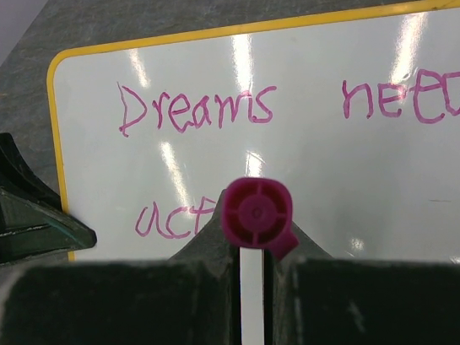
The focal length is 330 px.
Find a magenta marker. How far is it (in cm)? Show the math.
Pixel: (257, 203)
Endpoints: (223, 202), (291, 225)
Size in pixels = √((291 − 223)² + (225 − 202)²) = 72 px
True size ≈ 1.5 cm
Distance from the camera = focal length × true size ÷ size in pixels = 330 × 1.5 ÷ 72 = 6.9 cm
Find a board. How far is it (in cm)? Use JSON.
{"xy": [387, 117], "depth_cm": 18.4}
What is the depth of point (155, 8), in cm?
54.6
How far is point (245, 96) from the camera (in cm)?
20.9
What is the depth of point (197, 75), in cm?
21.7
